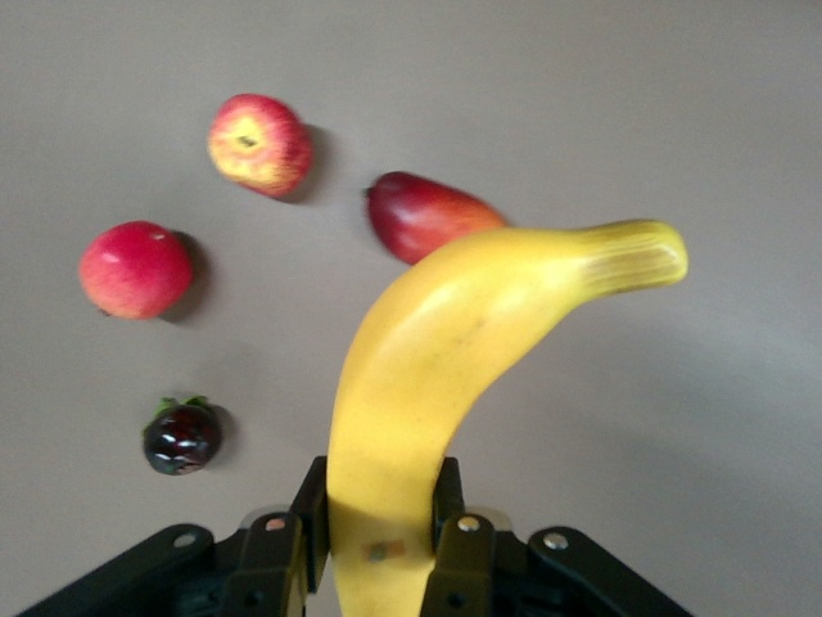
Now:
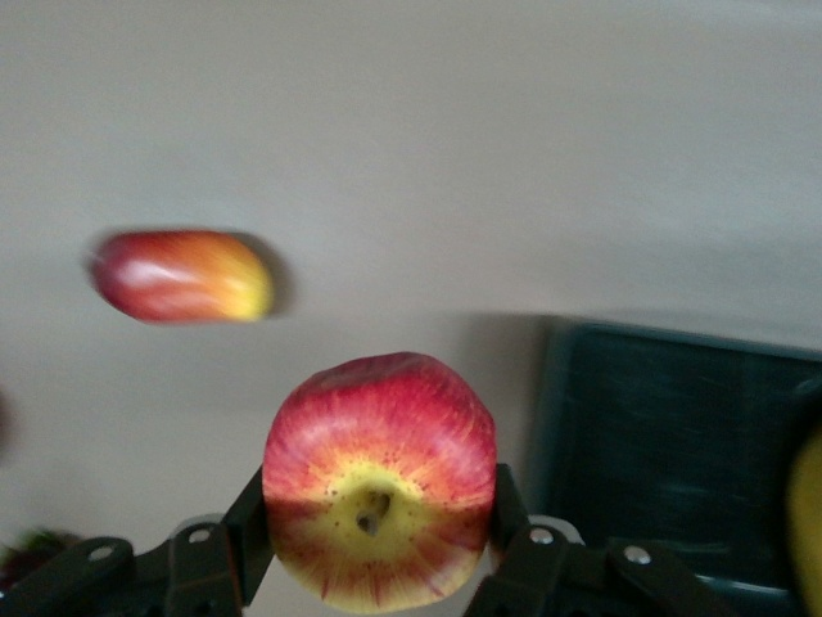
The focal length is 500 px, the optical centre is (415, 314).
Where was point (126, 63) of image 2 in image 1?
[461, 33]
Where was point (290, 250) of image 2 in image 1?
hidden
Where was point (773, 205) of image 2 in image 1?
out of view
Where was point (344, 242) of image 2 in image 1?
hidden
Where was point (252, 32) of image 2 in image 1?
[584, 51]
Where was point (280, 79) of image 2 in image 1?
[592, 99]
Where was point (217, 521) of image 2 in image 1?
on the gripper
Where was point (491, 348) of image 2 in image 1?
[675, 394]
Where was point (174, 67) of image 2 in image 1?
[502, 53]
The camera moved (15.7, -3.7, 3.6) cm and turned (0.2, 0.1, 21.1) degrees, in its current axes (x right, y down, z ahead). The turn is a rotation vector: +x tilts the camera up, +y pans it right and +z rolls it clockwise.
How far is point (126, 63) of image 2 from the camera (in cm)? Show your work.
Match in image 1: (461, 33)
Lens distortion: small
Corrected for the turn = (461, 33) rotated by (-0.2, -0.1, -21.1) degrees = (356, 38)
Shift in x = 356 − 126 = 230 px
Pixels from centre = 356 − 415 = -59 px
Depth = (focal length × move right − pixels from centre × move ahead) ÷ shift = (500 × 15.7 − (-59) × 3.6) ÷ 230 = (7850 − (-212.4)) ÷ 230 = 8062.4 ÷ 230 = 35.1 cm
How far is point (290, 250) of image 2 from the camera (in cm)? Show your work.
Match in image 1: hidden, so can't triangulate
Depth by eye ≈ 35.2 cm
